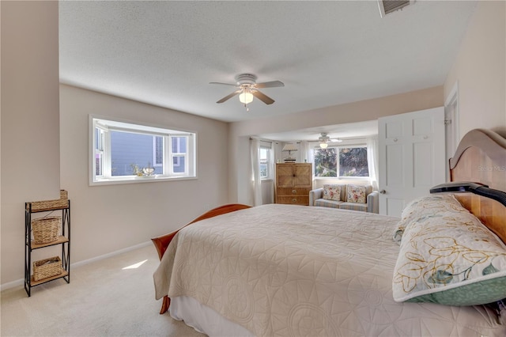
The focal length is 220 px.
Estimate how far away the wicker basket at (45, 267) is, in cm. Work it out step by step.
Opposite edges: (32, 272), (62, 264)
Physical size ≈ 33.2 cm
Apparent size = sqrt((62 - 32)^2 + (272 - 264)^2) = 31 px
Depth = focal length * physical size / apparent size = 220 * 33.2 / 31 = 235.6 cm
